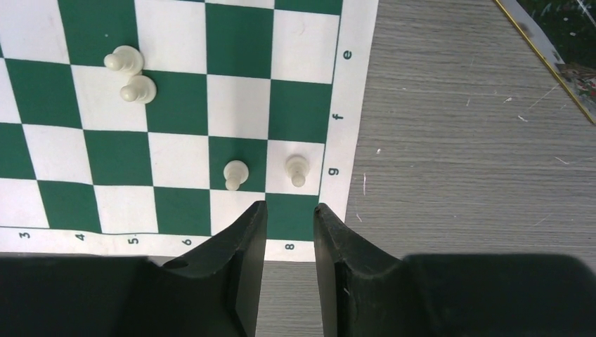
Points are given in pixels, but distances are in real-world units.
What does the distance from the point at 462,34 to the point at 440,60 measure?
1.8 cm

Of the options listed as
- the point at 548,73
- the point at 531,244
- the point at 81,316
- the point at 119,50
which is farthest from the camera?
the point at 531,244

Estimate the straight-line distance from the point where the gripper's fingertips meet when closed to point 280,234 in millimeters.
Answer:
76

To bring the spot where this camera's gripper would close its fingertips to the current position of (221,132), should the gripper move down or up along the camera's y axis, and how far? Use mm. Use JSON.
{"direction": "up", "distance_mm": 43}

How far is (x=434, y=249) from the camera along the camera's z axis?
0.234 metres

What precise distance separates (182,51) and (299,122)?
0.078 m

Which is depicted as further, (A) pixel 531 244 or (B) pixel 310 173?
(A) pixel 531 244

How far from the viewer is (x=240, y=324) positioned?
0.076 meters

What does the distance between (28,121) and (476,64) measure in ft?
0.892

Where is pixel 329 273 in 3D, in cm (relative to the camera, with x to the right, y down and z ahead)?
(0.9, 2.7, 8.0)

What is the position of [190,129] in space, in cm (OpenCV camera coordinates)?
(-6.4, -2.6, 18.7)

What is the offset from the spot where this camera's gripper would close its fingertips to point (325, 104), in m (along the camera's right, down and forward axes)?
(0.022, -0.060, 0.037)

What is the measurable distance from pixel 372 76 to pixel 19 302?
18.3 centimetres

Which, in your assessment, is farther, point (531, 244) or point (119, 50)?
point (531, 244)

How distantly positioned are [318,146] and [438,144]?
0.081 meters

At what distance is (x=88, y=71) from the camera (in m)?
0.171

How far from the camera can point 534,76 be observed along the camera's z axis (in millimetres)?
187

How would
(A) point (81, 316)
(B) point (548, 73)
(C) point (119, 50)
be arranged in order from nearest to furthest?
1. (A) point (81, 316)
2. (C) point (119, 50)
3. (B) point (548, 73)

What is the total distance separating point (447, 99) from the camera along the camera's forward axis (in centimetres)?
19.0

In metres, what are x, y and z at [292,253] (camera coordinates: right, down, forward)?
(-0.002, 0.061, 0.227)

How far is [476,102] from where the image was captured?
19.2 cm

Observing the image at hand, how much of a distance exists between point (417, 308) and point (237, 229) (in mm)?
77

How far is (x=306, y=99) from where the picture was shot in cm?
18.4

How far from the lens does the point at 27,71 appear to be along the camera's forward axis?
0.556ft

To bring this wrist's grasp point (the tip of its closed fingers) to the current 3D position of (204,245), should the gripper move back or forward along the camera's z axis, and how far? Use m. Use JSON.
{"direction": "back", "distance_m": 0.058}

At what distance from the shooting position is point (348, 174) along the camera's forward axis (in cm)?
20.5

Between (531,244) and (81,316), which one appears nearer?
(81,316)
